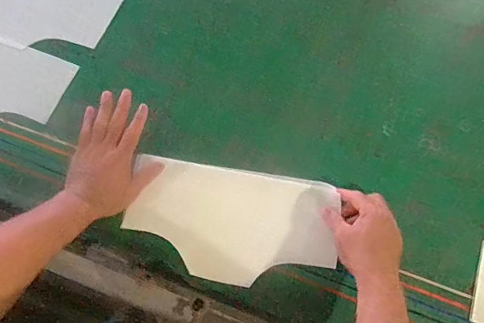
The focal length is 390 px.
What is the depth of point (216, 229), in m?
0.581
